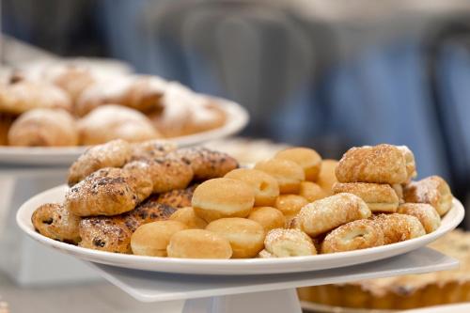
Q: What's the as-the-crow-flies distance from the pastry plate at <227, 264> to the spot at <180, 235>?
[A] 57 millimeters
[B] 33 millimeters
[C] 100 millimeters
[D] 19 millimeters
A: A
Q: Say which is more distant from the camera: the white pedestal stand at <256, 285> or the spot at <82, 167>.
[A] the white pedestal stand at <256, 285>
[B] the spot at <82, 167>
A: B
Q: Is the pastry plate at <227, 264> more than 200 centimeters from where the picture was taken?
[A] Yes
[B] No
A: B
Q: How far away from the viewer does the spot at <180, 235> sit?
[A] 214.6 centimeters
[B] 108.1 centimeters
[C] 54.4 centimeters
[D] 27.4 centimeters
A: B
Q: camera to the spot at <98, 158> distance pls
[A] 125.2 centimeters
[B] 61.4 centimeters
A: A
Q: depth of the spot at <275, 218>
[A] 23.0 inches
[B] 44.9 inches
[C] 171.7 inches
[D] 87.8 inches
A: B
